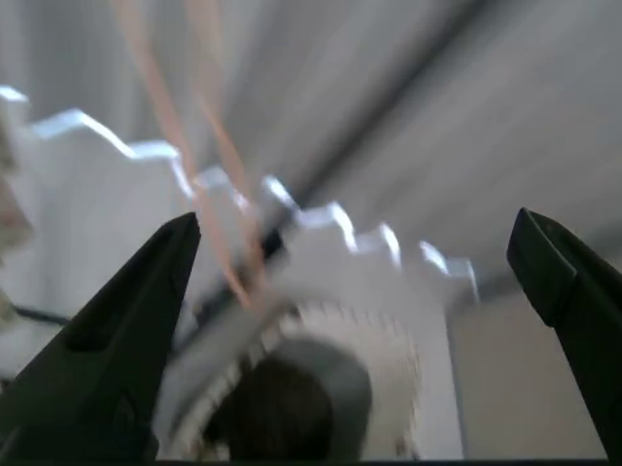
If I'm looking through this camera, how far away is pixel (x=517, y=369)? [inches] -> Looks like 48.0 inches.
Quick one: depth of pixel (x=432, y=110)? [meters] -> The depth is 0.996 meters.
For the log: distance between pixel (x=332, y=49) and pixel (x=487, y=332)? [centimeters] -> Looks like 101.0 centimeters.
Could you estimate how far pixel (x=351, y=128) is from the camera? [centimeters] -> Its depth is about 105.8 centimeters.
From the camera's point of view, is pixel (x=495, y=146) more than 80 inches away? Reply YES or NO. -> NO
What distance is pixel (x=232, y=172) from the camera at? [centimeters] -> I'd estimate 124.2 centimeters.
